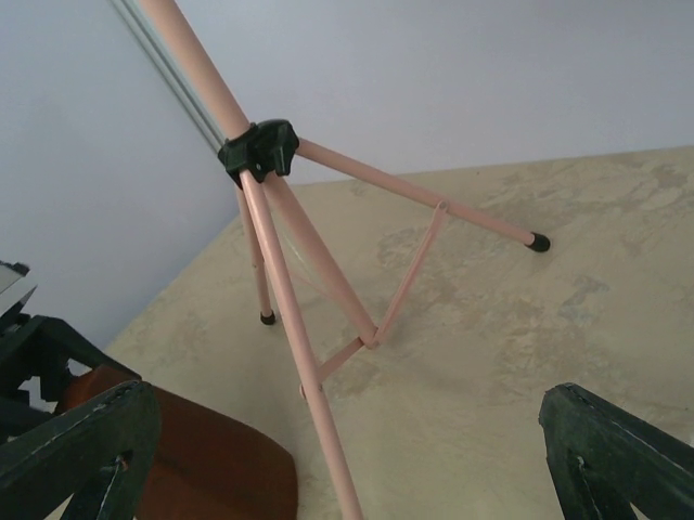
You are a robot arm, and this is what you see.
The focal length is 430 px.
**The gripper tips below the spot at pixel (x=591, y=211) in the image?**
yes

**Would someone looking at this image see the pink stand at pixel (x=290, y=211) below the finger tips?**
no

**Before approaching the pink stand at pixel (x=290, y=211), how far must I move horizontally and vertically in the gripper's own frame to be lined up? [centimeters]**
4.8 left; 3.9 down

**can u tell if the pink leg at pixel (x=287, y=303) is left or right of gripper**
left

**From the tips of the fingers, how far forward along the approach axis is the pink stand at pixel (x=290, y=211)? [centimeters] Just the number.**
23.6

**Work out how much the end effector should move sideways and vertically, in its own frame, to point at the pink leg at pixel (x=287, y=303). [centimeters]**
4.2 left; 7.9 down

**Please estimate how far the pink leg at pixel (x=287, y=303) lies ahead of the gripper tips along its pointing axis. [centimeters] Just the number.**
16.7

